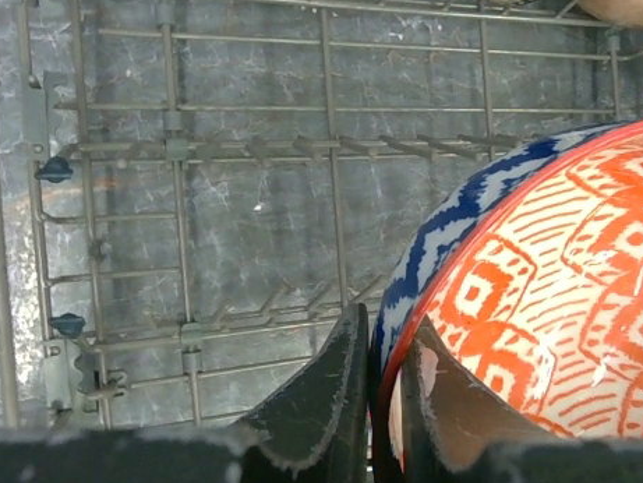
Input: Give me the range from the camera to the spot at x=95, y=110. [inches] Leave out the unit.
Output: 14.1
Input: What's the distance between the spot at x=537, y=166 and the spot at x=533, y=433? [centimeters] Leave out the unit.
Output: 5.5
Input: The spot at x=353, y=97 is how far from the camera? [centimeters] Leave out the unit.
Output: 39.9
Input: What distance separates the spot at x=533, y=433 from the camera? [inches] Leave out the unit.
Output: 2.8
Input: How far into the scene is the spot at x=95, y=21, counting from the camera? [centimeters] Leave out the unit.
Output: 35.8
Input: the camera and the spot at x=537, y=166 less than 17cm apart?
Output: Yes.
